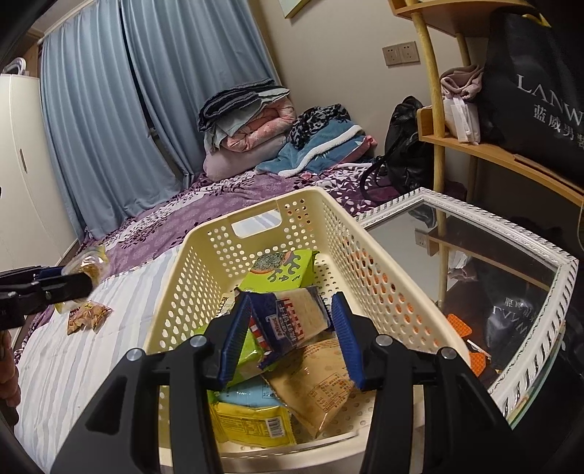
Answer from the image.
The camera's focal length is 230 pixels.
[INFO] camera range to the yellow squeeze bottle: can't see any yellow squeeze bottle
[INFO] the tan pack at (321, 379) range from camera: 13 cm
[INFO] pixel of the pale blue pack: (247, 395)
